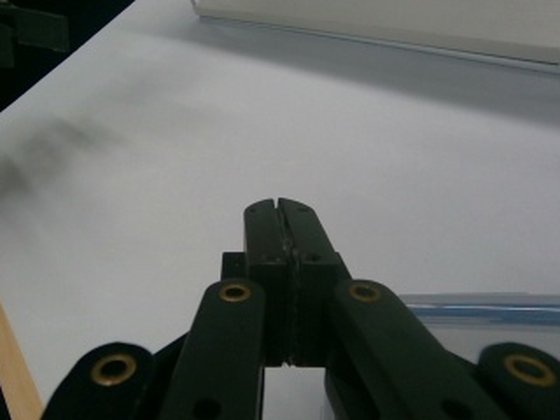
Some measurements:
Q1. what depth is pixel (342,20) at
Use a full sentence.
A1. From the viewpoint of this photo, pixel (342,20) is 295 millimeters away.

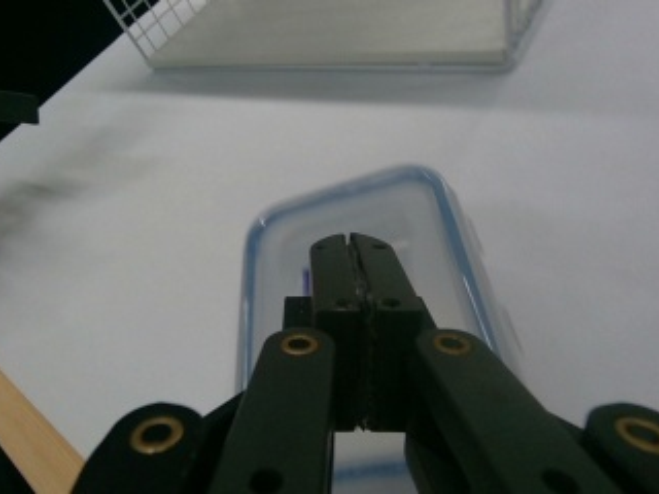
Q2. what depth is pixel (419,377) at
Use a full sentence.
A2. From the viewpoint of this photo, pixel (419,377) is 70 millimeters away.

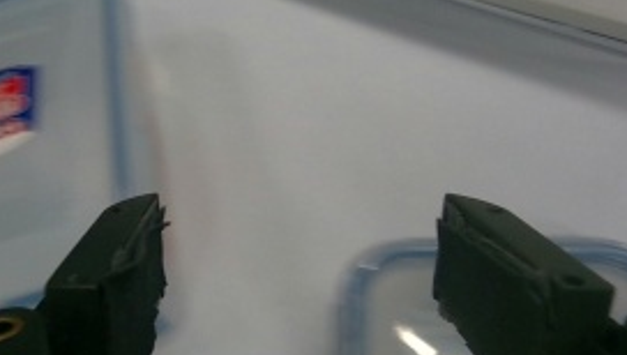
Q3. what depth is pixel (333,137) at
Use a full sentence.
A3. From the viewpoint of this photo, pixel (333,137) is 258 millimeters away.

